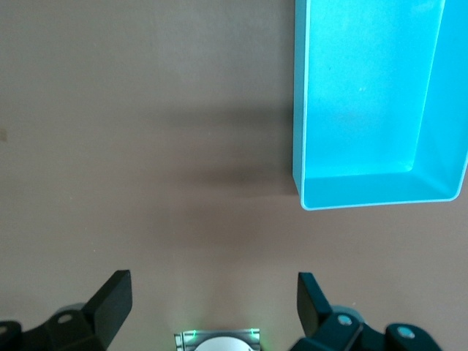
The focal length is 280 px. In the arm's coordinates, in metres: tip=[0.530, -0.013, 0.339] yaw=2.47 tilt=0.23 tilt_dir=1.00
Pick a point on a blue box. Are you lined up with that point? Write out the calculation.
Blue box: pixel (381, 65)
Going straight down, the gripper lands at: (222, 144)
Offset right in the image ≈ 0.254 m
Offset up in the image ≈ 0.125 m
Image right, in the arm's axes = (cos(yaw), sin(yaw)) = (cos(2.47), sin(2.47)) = (-0.783, 0.622)
Image up, in the arm's axes = (-sin(yaw), cos(yaw)) = (-0.622, -0.783)
Move = offset right × image right + offset up × image up = 0.254 × (-0.783, 0.622) + 0.125 × (-0.622, -0.783) = (-0.277, 0.060) m
New position = tip + move = (0.530, -0.013) + (-0.277, 0.060) = (0.253, 0.047) m
Distance to move = √((-0.277)² + 0.060²) = 0.283 m
Lined up (within 0.02 m)? 0.283 ≥ 0.02, so no
